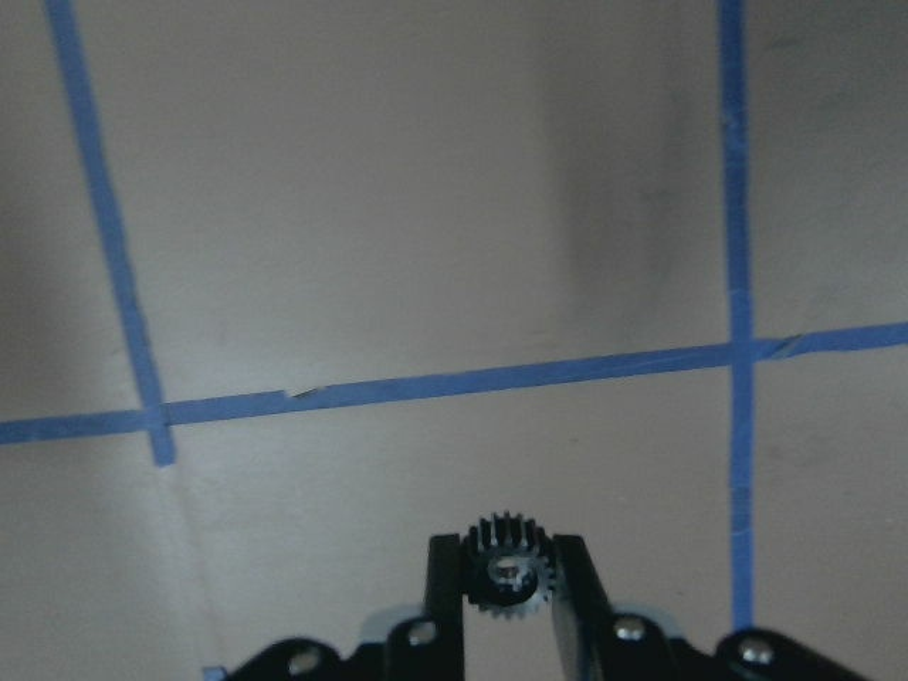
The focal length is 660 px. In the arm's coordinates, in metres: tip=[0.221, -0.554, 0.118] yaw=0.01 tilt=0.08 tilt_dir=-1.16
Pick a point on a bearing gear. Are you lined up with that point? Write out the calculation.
Bearing gear: at (508, 571)
Where the gripper would land: (476, 422)
Offset right in the image ~ -0.001 m
Offset up in the image ~ 0.012 m (measured parallel to the ground, though from here the point appears below the landing spot)
Image right, in the arm's axes = (cos(yaw), sin(yaw)) = (cos(0.01), sin(0.01)) = (1.000, 0.010)
Image up, in the arm's axes = (-sin(yaw), cos(yaw)) = (-0.010, 1.000)
Move = offset right * image right + offset up * image up = -0.001 * (1.000, 0.010) + 0.012 * (-0.010, 1.000) = (-0.001, 0.012) m
New position = tip + move = (0.221, -0.554) + (-0.001, 0.012) = (0.220, -0.542) m
Length of the move = sqrt((-0.001)**2 + 0.012**2) = 0.012 m
Lined up (within 0.02 m)? 0.012 < 0.02, so yes
